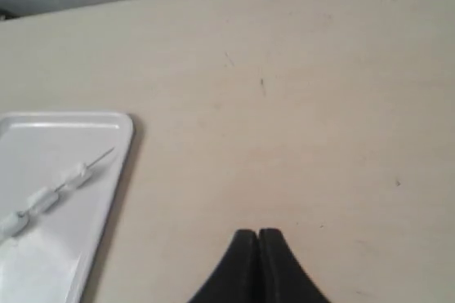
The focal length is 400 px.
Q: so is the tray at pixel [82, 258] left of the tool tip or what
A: yes
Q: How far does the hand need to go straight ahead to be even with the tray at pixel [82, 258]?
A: approx. 22.9 cm
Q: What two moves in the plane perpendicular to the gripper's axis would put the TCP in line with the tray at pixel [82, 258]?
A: left 16.8 cm, down 16.0 cm
